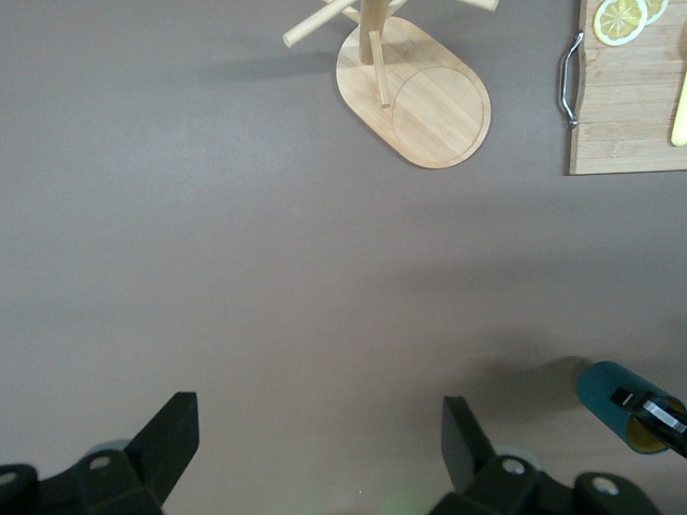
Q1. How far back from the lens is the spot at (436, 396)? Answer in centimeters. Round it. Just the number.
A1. 63

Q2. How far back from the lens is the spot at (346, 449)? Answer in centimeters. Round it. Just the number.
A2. 65

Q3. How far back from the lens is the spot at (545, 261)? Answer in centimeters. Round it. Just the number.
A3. 59

